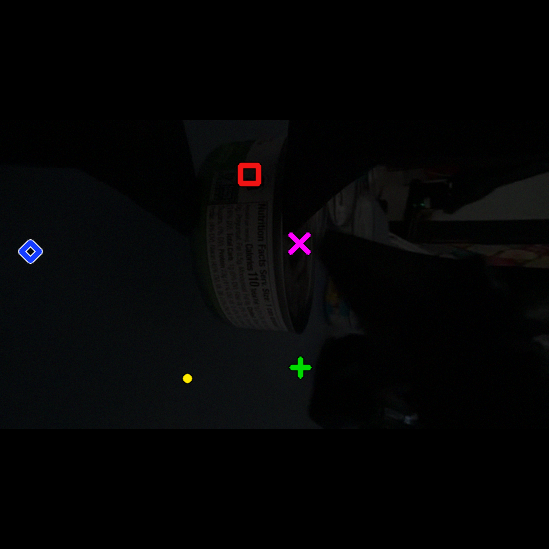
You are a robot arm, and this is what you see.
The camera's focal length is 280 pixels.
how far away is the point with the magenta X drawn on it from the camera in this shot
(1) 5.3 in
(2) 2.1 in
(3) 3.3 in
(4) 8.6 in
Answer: (1) 5.3 in
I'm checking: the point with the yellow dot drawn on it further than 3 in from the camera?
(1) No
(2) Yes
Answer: (2) Yes
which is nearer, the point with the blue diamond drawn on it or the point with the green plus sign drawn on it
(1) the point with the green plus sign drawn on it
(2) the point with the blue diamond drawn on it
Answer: (2) the point with the blue diamond drawn on it
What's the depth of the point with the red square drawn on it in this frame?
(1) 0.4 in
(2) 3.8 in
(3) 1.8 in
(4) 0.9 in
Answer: (2) 3.8 in
